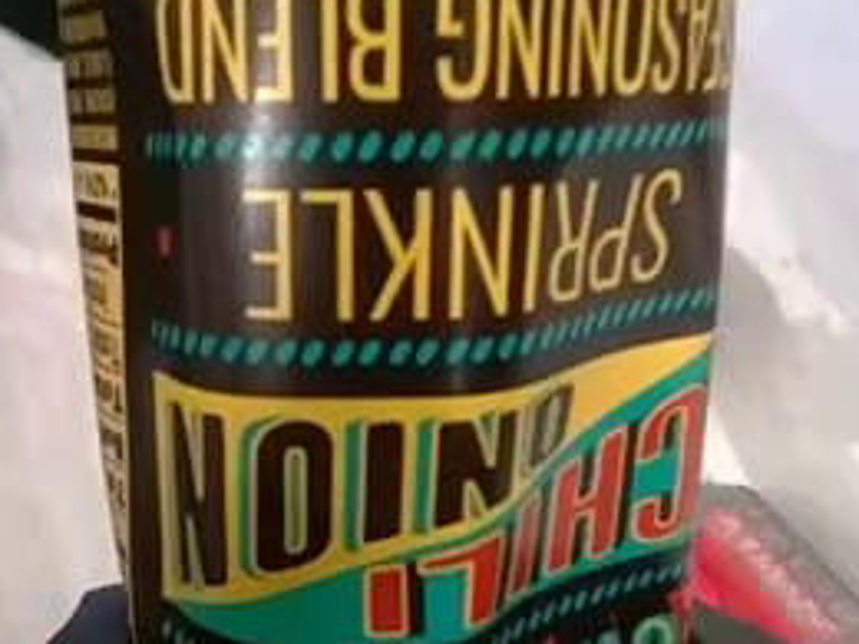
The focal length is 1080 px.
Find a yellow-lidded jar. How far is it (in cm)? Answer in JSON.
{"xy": [401, 348], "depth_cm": 6.8}
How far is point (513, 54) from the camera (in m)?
0.064
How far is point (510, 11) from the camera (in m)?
0.063
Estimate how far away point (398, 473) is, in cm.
7.0
